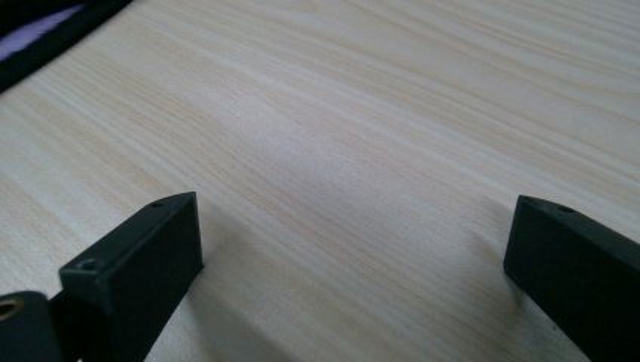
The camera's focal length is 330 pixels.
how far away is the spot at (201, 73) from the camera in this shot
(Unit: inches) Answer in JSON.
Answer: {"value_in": 5.4}
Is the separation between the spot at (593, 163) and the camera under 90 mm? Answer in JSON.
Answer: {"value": false}
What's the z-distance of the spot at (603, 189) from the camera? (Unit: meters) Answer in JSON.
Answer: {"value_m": 0.112}
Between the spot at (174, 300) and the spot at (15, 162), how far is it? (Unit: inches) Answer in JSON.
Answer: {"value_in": 3.7}
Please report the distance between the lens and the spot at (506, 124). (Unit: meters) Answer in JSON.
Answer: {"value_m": 0.125}
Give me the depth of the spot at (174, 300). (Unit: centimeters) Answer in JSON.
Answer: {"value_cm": 7.1}
